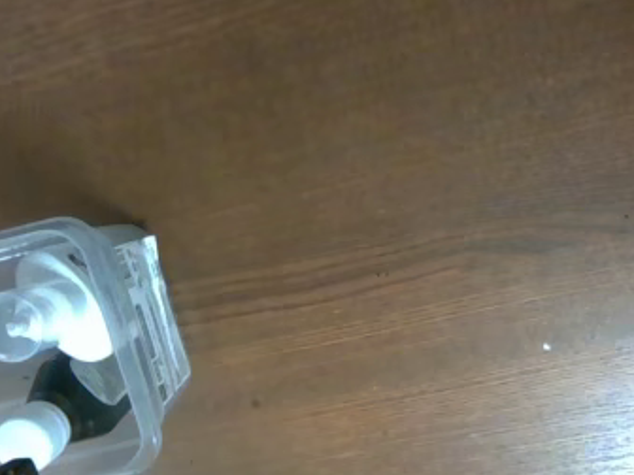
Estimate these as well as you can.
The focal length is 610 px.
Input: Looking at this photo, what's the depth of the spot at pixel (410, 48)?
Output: 0.362 meters
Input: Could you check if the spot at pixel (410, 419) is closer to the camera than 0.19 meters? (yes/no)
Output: No
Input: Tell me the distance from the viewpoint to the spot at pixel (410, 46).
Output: 0.362 meters
